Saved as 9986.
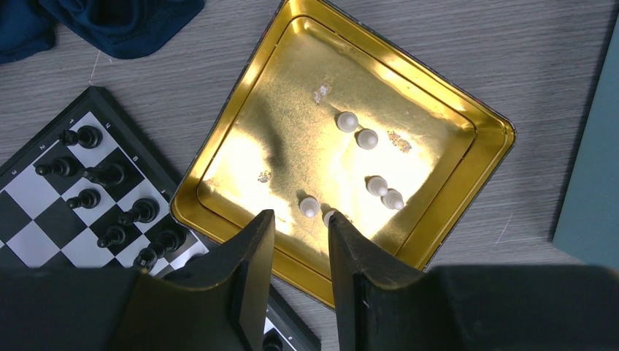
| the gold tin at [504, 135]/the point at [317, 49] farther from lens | The point at [317, 49]. |
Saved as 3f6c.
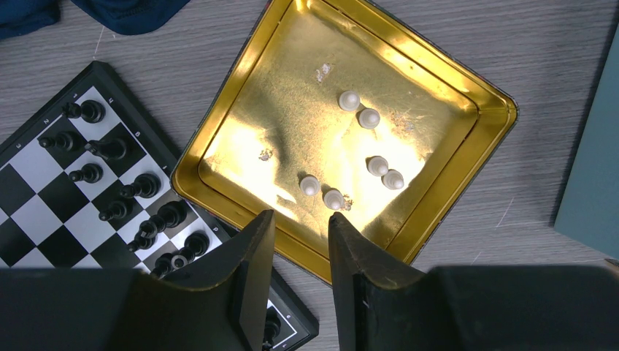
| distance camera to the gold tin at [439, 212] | 8 in. |
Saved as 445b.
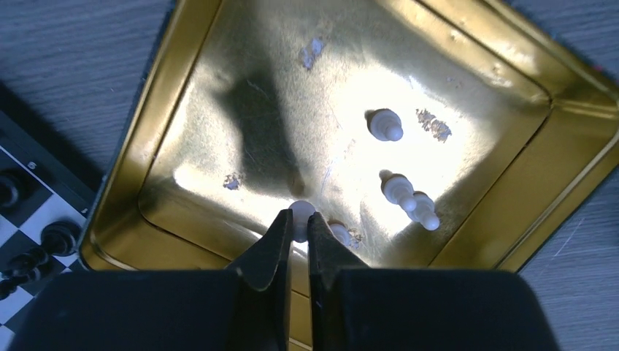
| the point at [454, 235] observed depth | 7 in. |
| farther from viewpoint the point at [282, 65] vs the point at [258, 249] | The point at [282, 65]. |
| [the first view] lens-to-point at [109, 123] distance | 9 in. |
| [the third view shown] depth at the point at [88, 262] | 5 in. |
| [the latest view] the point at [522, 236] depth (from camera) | 6 in. |
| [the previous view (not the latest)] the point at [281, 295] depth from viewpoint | 10 in. |
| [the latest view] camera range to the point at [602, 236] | 7 in. |
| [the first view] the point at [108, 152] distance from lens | 9 in. |
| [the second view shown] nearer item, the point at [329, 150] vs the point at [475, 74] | The point at [475, 74]. |
